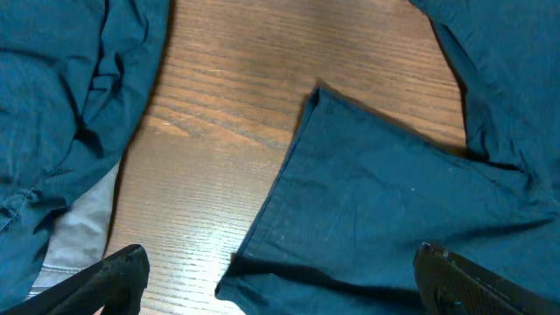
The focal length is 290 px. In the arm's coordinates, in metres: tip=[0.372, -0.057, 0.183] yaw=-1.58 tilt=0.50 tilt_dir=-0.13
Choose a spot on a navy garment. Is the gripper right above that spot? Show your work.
Navy garment: at (374, 193)
Spot straight below the gripper: (268, 198)
Gap right in the picture ~ 0.108 m
Gap up in the picture ~ 0.006 m
Picture right, in the arm's axes = (cos(yaw), sin(yaw)) = (cos(-1.58), sin(-1.58)) = (-0.009, -1.000)
Picture up, in the arm's axes = (-sin(yaw), cos(yaw)) = (1.000, -0.009)
Move = gap right * picture right + gap up * picture up = 0.108 * (-0.009, -1.000) + 0.006 * (1.000, -0.009) = (0.005, -0.108) m
Target = tip + move = (0.372, -0.057) + (0.005, -0.108) = (0.377, -0.165) m
Distance to move = sqrt(0.005**2 + (-0.108)**2) = 0.108 m
Lined up (within 0.02 m)? 0.108 >= 0.02, so no
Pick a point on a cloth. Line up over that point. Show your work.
Cloth: at (79, 236)
Spot straight below the gripper: (268, 198)
Gap right in the picture ~ -0.168 m
Gap up in the picture ~ -0.032 m
Picture right, in the arm's axes = (cos(yaw), sin(yaw)) = (cos(-1.58), sin(-1.58)) = (-0.009, -1.000)
Picture up, in the arm's axes = (-sin(yaw), cos(yaw)) = (1.000, -0.009)
Move = gap right * picture right + gap up * picture up = -0.168 * (-0.009, -1.000) + (-0.032) * (1.000, -0.009) = (-0.030, 0.168) m
Target = tip + move = (0.372, -0.057) + (-0.030, 0.168) = (0.342, 0.111) m
Distance to move = sqrt((-0.030)**2 + 0.168**2) = 0.171 m
Lined up before moving (within 0.02 m)? 0.171 >= 0.02, so no
